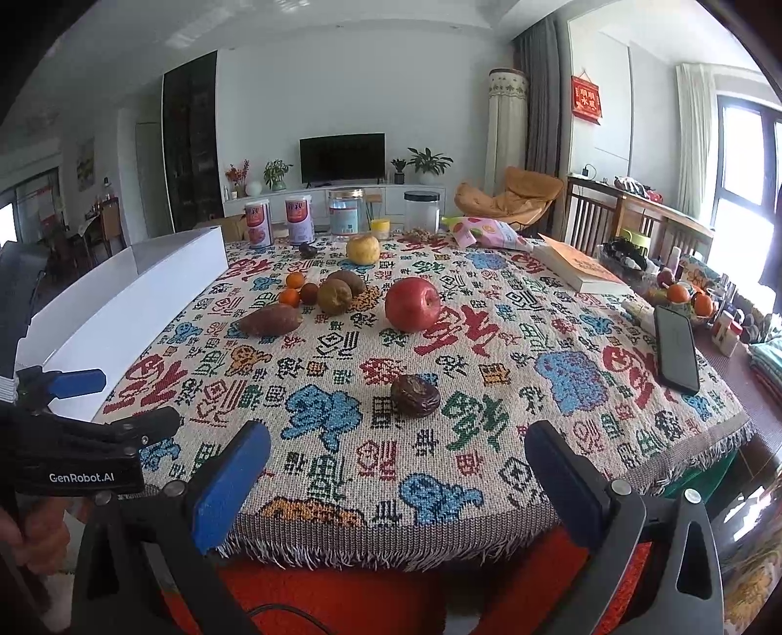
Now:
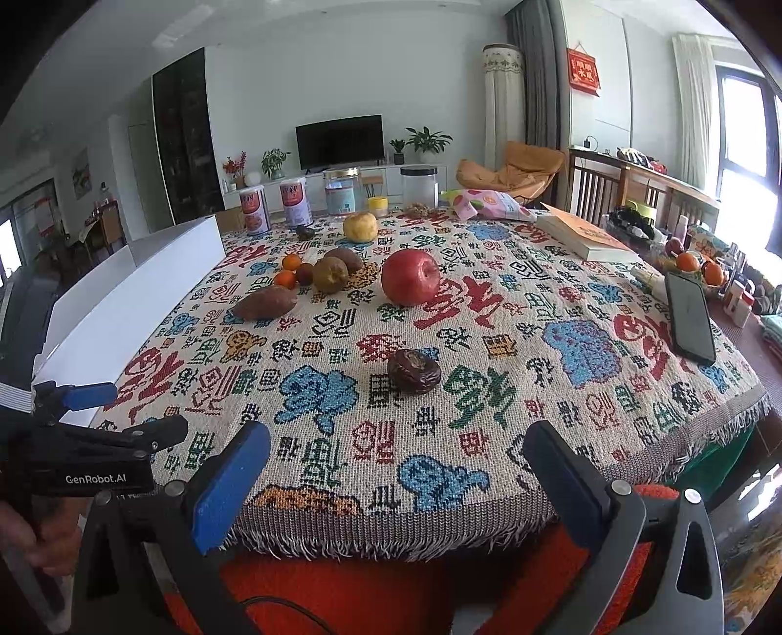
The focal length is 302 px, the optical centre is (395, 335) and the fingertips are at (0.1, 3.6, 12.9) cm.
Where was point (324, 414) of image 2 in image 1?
[329, 432]
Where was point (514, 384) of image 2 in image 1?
[507, 410]
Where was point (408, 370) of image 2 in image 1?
[411, 394]
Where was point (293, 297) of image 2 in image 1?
[298, 317]
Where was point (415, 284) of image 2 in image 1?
[417, 312]
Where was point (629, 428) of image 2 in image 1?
[612, 453]
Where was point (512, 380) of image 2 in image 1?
[505, 407]
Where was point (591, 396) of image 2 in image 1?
[578, 424]
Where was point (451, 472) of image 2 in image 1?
[449, 490]
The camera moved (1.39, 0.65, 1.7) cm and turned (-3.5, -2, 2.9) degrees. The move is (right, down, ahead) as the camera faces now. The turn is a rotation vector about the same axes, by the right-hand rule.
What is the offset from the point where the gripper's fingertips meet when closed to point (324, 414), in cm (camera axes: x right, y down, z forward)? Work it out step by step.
In image 1: (329, 432)
Lens distortion: small
With the camera's turn undone = (329, 432) rotated by (3.5, 2, -2.9) degrees = (345, 414)
Shift in x = 345 - 324 = 21 px
Pixels from centre = 345 - 395 = -50 px
Depth = (focal length × move right - pixels from centre × move ahead) / shift = (302 × 1.39 - (-50) × 1.7) / 21 = (419.78 - (-85)) / 21 = 504.78 / 21 = 24.0 cm
Right of the camera ≈ -5.9 cm
Down from the camera ≈ 6.5 cm
From the fingertips = (right, down, depth) - fingertips = (-5.9, 6.5, 24.0) - (0.1, 3.6, 12.9) = (-6.0, 2.9, 11.1) cm
Would closing now pinch that exact spot? no
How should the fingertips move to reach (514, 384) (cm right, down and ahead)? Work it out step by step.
In image 1: (507, 410)
Lens distortion: small
With the camera's turn undone = (507, 410) rotated by (3.5, 2, -2.9) degrees = (521, 386)
Shift in x = 521 - 514 = 7 px, too small to triangulate
Depth by eye ≈ 24.2 cm
Right of the camera ≈ 10.2 cm
Down from the camera ≈ 4.2 cm
From the fingertips = (right, down, depth) - fingertips = (10.2, 4.2, 24.2) - (0.1, 3.6, 12.9) = (10.1, 0.6, 11.3) cm
Would closing now pinch that exact spot? no
